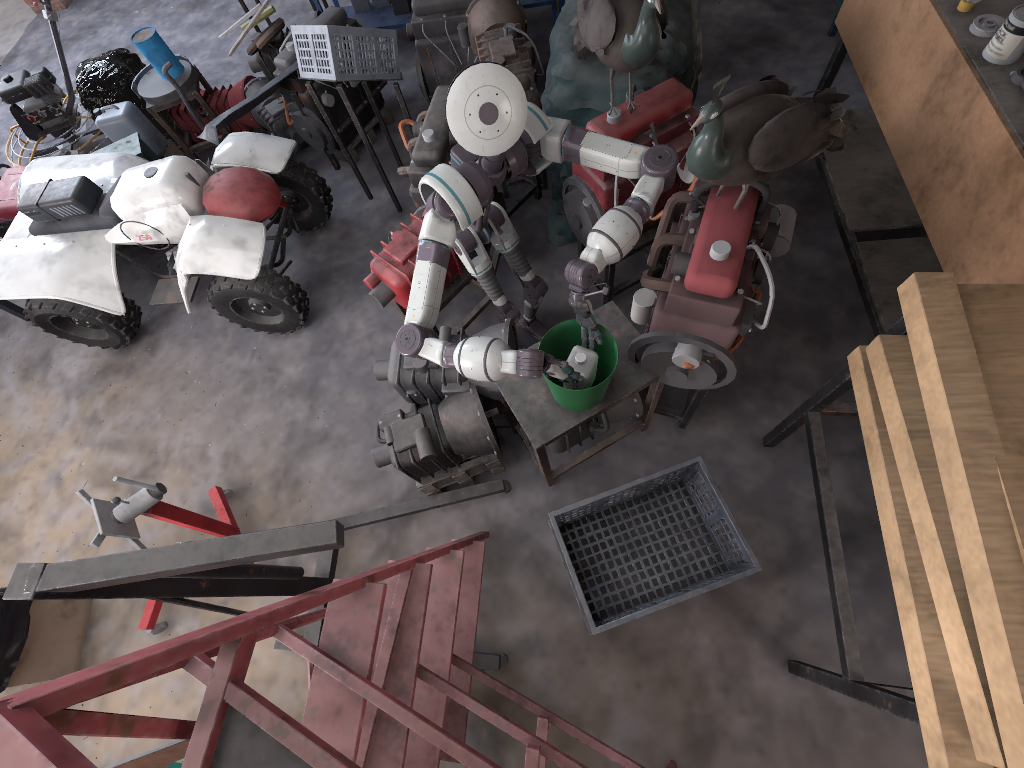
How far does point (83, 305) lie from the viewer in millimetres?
2877

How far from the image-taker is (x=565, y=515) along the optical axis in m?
1.577

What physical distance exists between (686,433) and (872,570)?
982 millimetres

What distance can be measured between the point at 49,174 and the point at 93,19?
4077 mm

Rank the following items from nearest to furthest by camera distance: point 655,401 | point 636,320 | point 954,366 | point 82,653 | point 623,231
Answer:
1. point 954,366
2. point 623,231
3. point 636,320
4. point 655,401
5. point 82,653

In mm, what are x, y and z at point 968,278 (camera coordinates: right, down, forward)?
(1649, -381, 1684)

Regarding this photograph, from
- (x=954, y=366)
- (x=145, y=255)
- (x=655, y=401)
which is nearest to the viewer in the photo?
(x=954, y=366)

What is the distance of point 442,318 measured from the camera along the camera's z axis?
299.4 centimetres

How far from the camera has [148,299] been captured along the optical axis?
343.6cm

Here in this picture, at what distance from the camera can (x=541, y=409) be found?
6.093ft

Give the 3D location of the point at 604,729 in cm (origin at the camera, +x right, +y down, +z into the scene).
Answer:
(39.9, 149.1, 201.1)

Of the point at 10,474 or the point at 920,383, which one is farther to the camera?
the point at 10,474

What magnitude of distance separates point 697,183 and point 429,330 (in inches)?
41.40

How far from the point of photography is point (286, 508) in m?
2.625

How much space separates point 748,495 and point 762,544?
23.1cm

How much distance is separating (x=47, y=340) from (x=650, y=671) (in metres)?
4.528

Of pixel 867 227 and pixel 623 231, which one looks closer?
pixel 623 231

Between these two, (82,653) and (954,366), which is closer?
(954,366)

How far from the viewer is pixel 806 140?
48.07 inches

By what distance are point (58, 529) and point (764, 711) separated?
3.885 metres

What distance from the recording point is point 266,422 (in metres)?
2.869

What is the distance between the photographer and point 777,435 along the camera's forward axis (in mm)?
2216

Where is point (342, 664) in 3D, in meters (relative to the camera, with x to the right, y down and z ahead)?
(-0.453, 0.750, 1.246)
